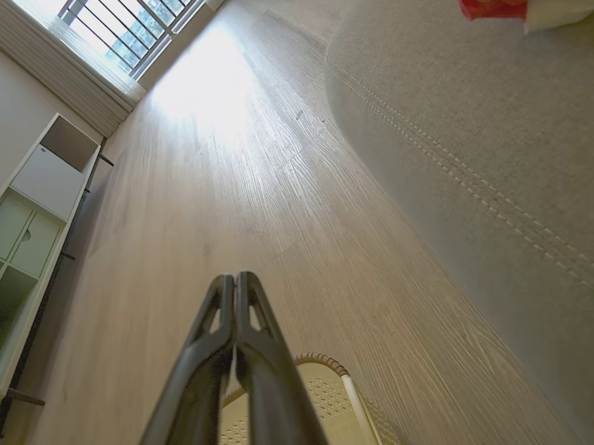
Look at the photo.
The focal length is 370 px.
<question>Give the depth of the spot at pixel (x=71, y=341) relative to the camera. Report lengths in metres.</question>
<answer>Roughly 1.31 metres from the viewpoint.</answer>
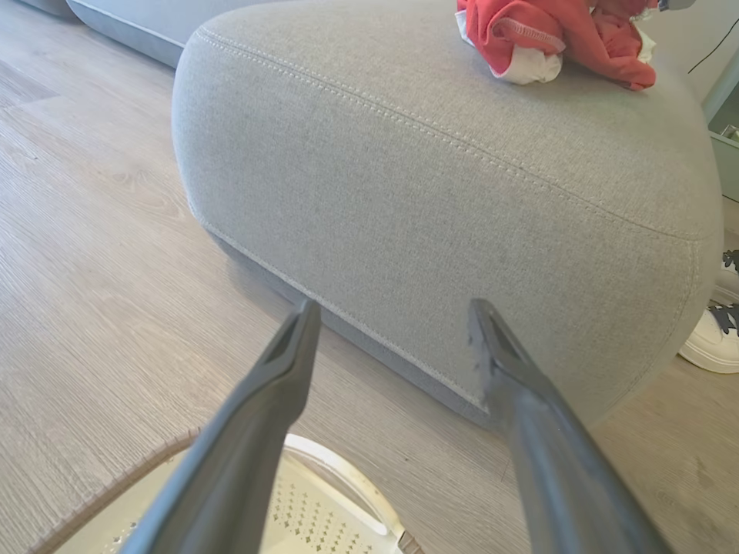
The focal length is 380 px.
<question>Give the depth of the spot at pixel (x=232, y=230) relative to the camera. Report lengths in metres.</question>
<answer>Roughly 0.46 metres from the viewpoint.</answer>
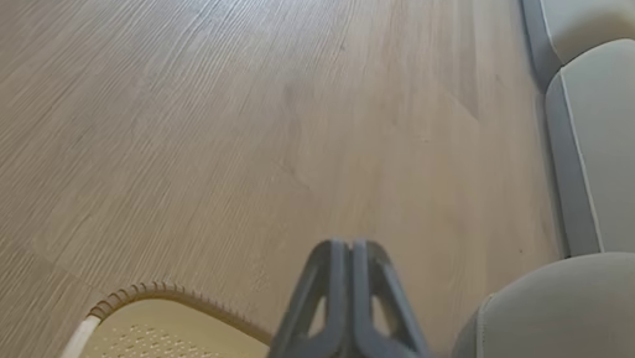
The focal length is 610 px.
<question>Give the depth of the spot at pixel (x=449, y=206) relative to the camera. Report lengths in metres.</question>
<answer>Roughly 1.11 metres from the viewpoint.</answer>
